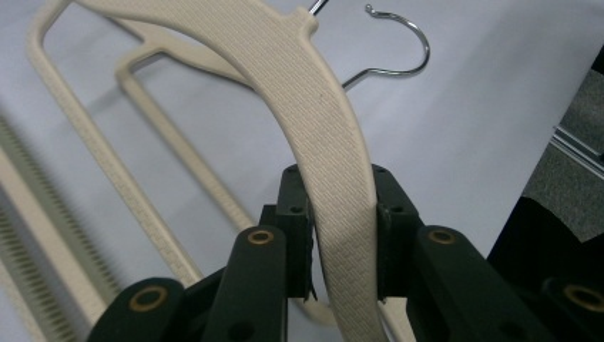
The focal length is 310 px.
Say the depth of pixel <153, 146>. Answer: 13.3 cm.
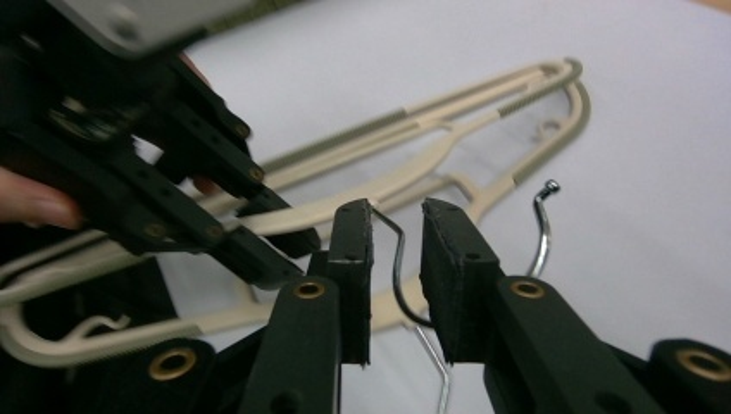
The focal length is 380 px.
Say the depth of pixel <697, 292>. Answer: 18.6 cm.
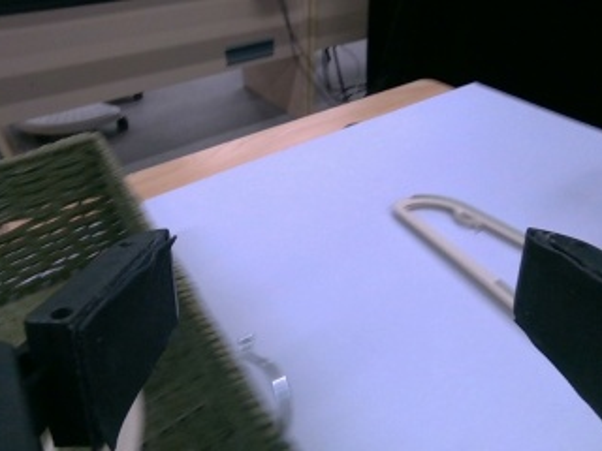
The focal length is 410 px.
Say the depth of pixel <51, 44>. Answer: 119.8 cm.
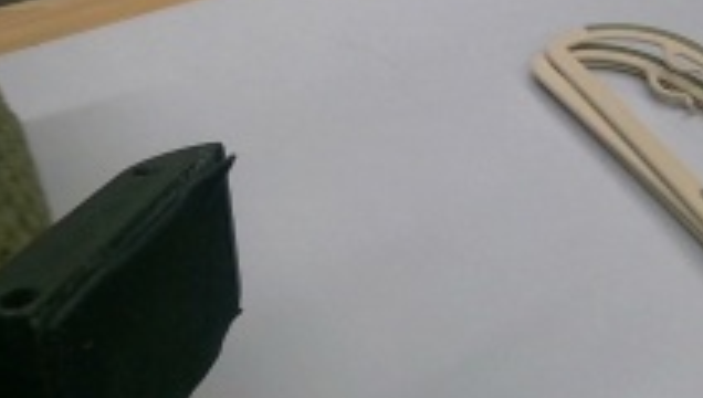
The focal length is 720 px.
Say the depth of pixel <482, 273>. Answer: 29.2 cm.
